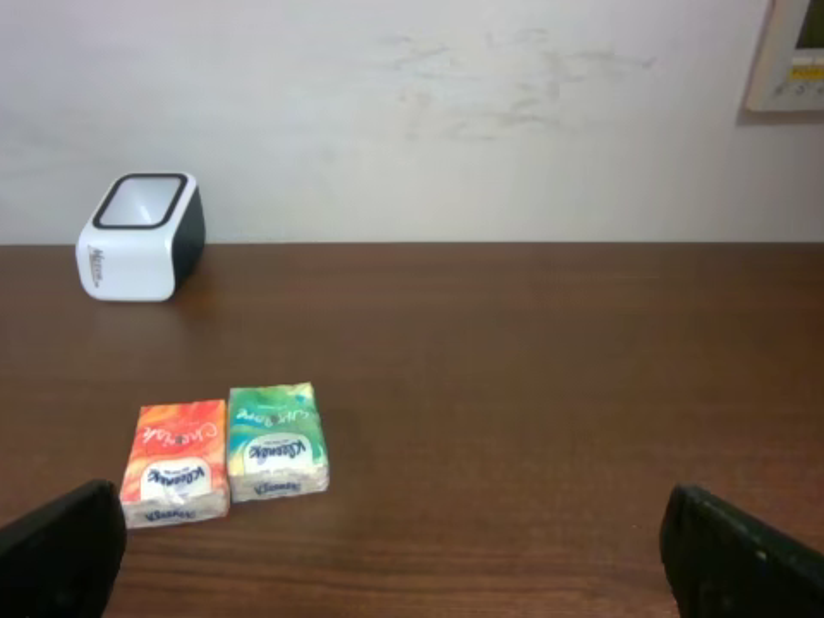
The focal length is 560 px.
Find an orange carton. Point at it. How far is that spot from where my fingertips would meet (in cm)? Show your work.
Where the fingertips would meet: at (388, 511), depth: about 9.5 cm
Orange carton: at (175, 491), depth: about 28.7 cm
Forward = object depth - fingertip depth = 28.7 - 9.5 = 19.2 cm
Right of the fingertips: about -11.0 cm
Down from the fingertips: about 6.1 cm
Distance = sqrt(forward^2 + right^2 + down^2) = sqrt(19.2^2 + (-11.0)^2 + 6.1^2) = 23.0 cm
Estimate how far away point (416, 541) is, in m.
0.29
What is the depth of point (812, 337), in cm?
45.0
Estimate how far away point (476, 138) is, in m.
0.58
